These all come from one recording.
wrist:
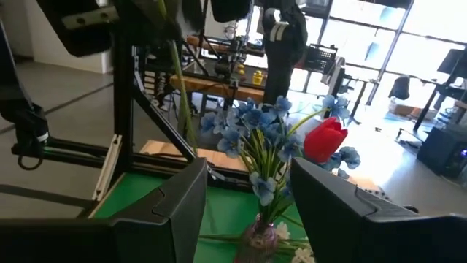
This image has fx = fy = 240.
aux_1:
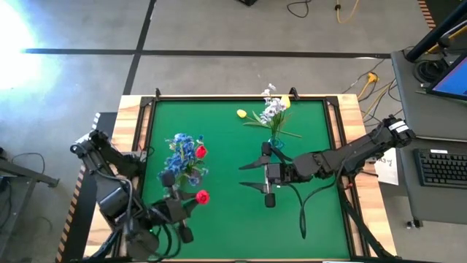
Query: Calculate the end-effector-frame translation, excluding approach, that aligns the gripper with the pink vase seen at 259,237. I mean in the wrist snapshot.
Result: You'd go 31 mm to the right and 228 mm down.
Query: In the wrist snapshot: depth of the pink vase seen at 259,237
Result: About 363 mm.
